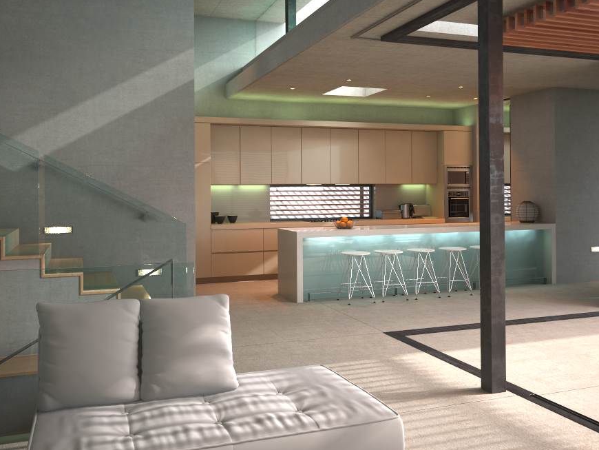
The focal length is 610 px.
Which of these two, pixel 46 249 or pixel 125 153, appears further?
pixel 125 153

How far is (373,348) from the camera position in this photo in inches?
218

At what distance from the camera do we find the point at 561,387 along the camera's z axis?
4.47 meters

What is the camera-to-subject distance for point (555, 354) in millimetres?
5355

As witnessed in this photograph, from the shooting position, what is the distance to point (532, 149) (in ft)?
31.2

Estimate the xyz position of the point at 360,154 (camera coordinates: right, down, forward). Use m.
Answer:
(1.05, -1.23, 10.46)

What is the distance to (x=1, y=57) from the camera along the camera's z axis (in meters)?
6.48

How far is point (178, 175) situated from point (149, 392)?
14.5 ft

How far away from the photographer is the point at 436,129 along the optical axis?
10.7m

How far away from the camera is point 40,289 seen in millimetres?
3547

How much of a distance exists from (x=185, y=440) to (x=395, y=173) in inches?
340

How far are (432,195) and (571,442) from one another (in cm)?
796

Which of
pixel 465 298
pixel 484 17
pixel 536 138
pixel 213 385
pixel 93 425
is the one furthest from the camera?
pixel 536 138

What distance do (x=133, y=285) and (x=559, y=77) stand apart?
6862 mm

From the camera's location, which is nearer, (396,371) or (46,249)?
(396,371)

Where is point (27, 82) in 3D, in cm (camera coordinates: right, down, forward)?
(-297, -156, 658)

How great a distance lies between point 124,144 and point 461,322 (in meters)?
4.25

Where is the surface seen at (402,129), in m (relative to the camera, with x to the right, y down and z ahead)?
(1.80, -1.67, 10.54)

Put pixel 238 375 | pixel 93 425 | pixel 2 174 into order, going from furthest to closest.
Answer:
pixel 2 174
pixel 238 375
pixel 93 425

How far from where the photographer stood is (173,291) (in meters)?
3.80

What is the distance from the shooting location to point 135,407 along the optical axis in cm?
300

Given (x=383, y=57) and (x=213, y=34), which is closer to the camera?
(x=383, y=57)

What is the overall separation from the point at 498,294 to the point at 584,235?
586 cm
